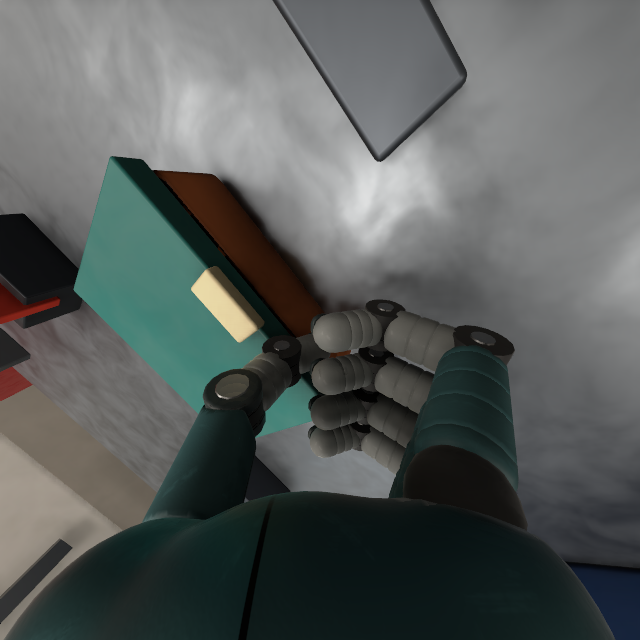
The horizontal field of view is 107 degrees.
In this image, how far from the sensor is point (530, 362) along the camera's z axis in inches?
6.33

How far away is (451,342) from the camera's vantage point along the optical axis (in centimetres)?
7.7

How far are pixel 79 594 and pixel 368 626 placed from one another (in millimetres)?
38

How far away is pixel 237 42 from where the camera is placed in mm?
135

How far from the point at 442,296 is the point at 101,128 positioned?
0.297 meters

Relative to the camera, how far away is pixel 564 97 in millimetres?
104

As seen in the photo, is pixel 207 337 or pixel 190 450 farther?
pixel 207 337

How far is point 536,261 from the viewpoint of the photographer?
134mm

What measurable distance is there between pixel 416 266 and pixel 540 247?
2.52 inches

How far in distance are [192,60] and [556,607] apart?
0.250m

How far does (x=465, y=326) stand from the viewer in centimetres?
8.3

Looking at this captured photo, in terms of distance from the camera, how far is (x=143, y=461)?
1.923 ft

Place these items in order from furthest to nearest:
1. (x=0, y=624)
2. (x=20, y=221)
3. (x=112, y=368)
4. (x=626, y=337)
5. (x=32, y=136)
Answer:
(x=0, y=624), (x=112, y=368), (x=20, y=221), (x=32, y=136), (x=626, y=337)

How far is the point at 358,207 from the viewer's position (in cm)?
15.3

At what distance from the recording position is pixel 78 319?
356mm

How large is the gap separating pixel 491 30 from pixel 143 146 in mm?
230

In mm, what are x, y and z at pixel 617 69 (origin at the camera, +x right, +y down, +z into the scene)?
(122, -102, 96)

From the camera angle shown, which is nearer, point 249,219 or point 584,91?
point 584,91

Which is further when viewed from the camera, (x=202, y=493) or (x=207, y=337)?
(x=207, y=337)

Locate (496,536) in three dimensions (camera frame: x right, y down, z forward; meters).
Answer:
(0.023, 0.028, 0.030)

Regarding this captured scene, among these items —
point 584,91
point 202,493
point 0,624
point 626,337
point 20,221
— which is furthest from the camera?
point 0,624

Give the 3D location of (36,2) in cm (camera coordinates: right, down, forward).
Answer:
(-19.6, -21.9, 16.3)

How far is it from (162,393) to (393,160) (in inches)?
17.03
